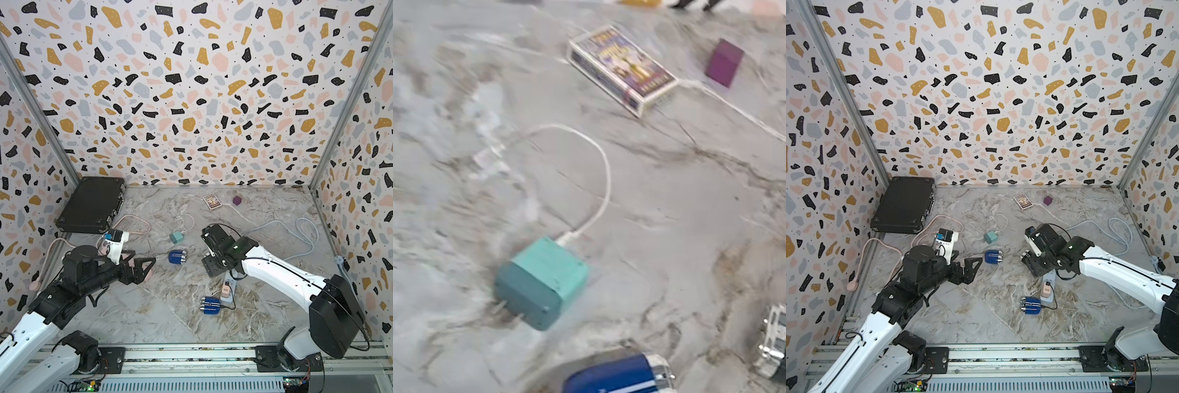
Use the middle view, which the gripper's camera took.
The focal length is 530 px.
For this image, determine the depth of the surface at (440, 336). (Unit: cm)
Roughly 34 centimeters from the viewpoint.
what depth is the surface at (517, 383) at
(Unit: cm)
Its depth is about 33 centimeters.
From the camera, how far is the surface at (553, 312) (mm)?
343 millimeters or so.
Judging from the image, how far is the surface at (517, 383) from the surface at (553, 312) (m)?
Looks like 0.04 meters.
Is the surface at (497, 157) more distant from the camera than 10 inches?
Yes.
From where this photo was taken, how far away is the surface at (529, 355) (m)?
The surface at (529, 355) sits about 0.34 meters away.
